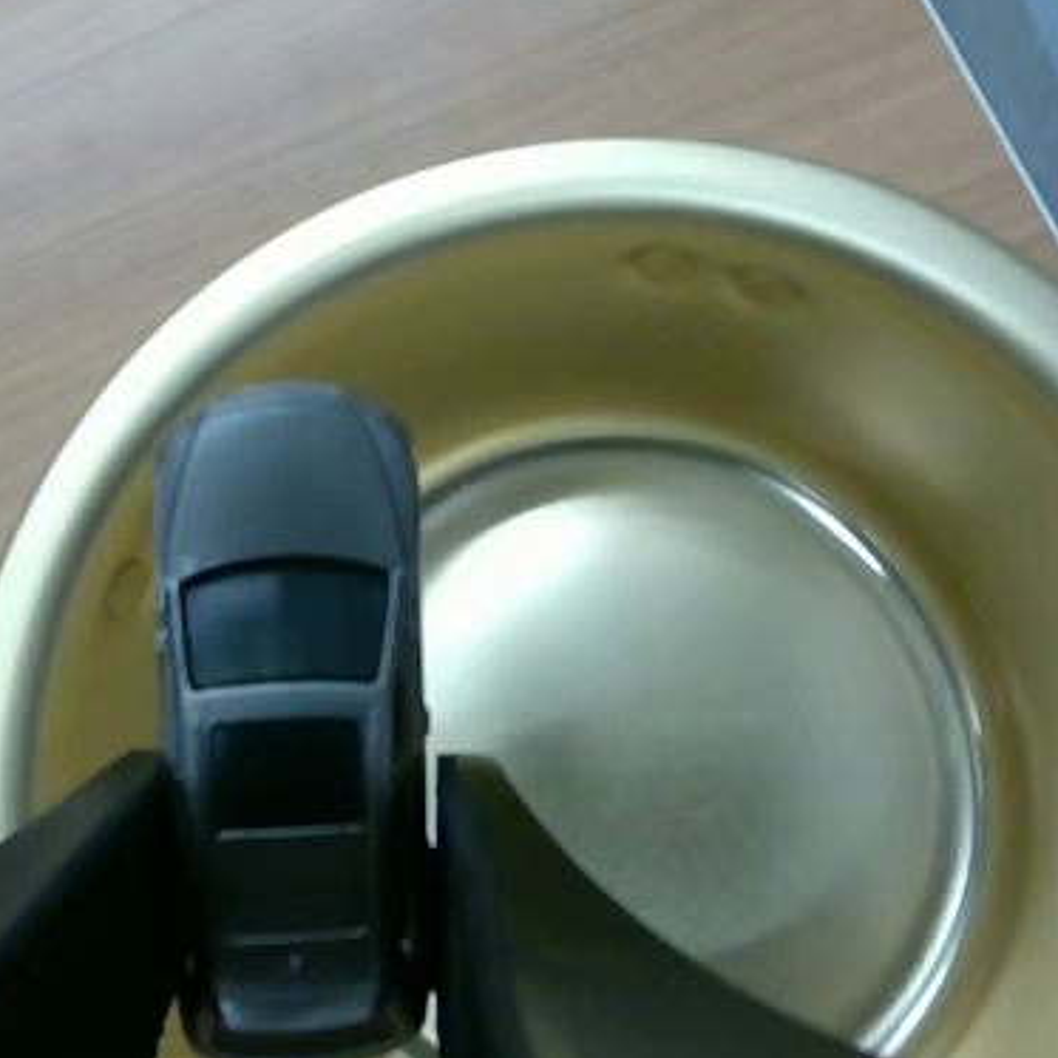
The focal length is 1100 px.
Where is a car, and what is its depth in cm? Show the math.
Position in the image: (287, 628)
Edges: (162, 726), (423, 719)
Size in pixels = sqrt((423 - 162)^2 + (726 - 719)^2) = 261 px
Real size: about 2.5 cm
Depth = focal length * real size / size in pixels = 1100 * 2.5 / 261 = 10.5 cm
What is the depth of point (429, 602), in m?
0.199
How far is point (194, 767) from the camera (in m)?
0.105
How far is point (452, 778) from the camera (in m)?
0.111
